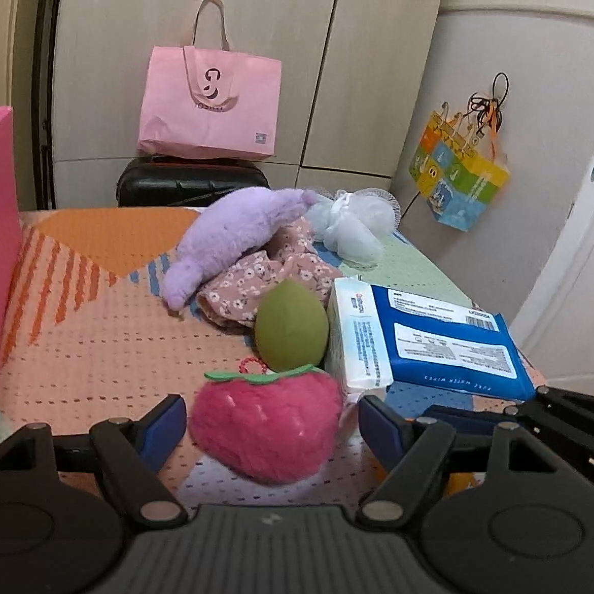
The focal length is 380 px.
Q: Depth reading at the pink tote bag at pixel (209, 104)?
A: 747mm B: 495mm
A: A
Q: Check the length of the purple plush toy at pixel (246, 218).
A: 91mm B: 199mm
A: A
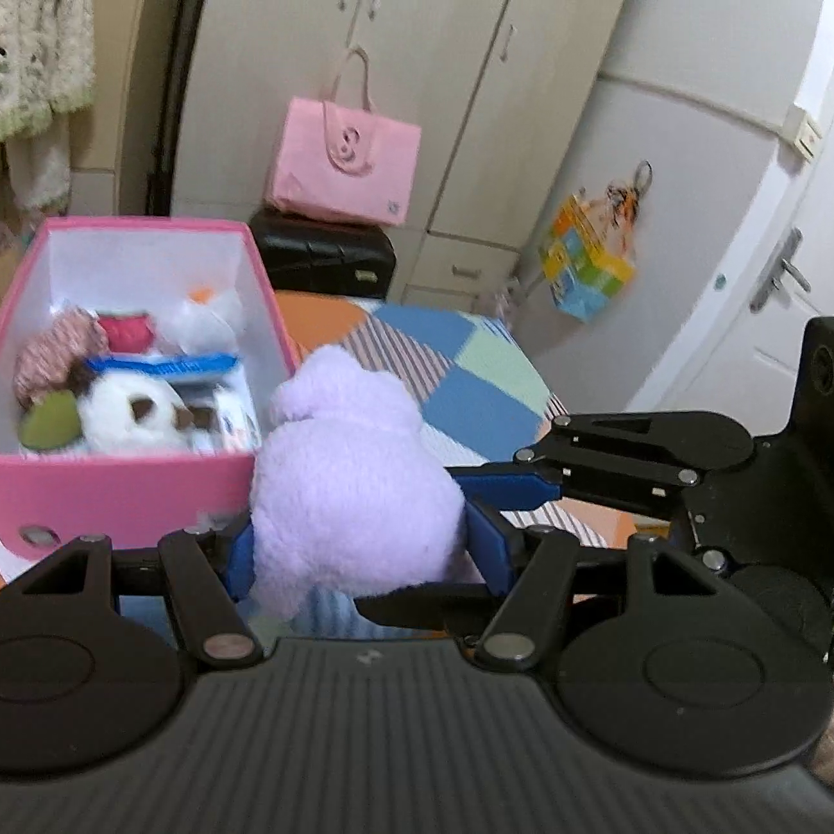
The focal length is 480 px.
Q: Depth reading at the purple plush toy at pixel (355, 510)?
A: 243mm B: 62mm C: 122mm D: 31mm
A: C
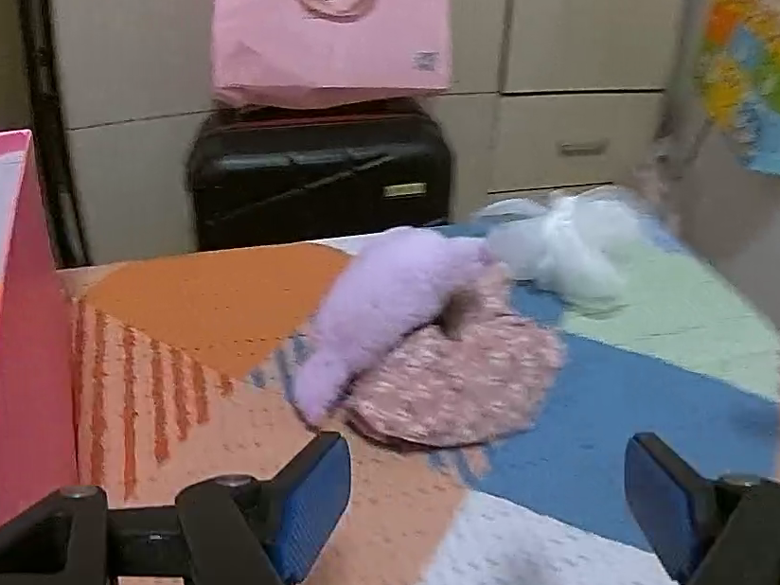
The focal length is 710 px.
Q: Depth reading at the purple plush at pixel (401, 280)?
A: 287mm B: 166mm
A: A
